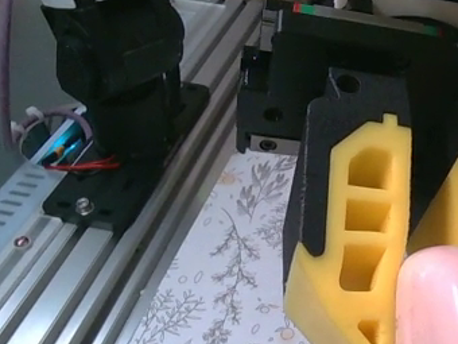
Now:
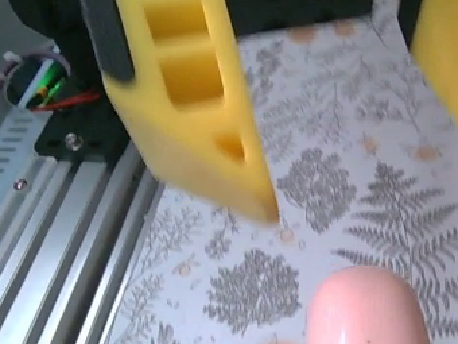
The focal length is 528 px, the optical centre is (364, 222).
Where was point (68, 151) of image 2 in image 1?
[75, 215]
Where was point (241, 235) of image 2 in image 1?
[242, 327]
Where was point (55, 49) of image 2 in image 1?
[78, 111]
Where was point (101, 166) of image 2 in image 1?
[107, 235]
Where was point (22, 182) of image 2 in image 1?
[23, 239]
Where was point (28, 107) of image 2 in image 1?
[42, 163]
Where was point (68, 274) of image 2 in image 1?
[55, 342]
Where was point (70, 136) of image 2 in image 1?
[82, 201]
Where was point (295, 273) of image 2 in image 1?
out of view
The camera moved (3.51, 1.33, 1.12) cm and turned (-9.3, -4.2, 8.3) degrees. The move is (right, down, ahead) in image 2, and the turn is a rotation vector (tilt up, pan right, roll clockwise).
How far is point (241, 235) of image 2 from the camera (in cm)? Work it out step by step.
In image 1: (242, 327)
Lens distortion: small
Without the rotation = (242, 327) rotated by (9.3, 4.2, -8.3) degrees = (294, 253)
Disparity in x = 294 − 241 = 53 px
Pixels from centre = 294 − 364 = -70 px
Depth = (focal length × move right − pixels from centre × move ahead) / disparity = (528 × 3.51 − (-70) × 1.12) / 53 = (1853.28 − (-78.4)) / 53 = 1931.68 / 53 = 36.4 cm
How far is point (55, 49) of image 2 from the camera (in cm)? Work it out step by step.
In image 1: (78, 111)
Lens distortion: small
Without the rotation = (78, 111) rotated by (9.3, 4.2, -8.3) degrees = (97, 65)
Disparity in x = 97 − 55 = 42 px
Pixels from centre = 97 − 364 = -267 px
Depth = (focal length × move right − pixels from centre × move ahead) / disparity = (528 × 3.51 − (-267) × 1.12) / 42 = (1853.28 − (-299.04)) / 42 = 2152.32 / 42 = 51.2 cm
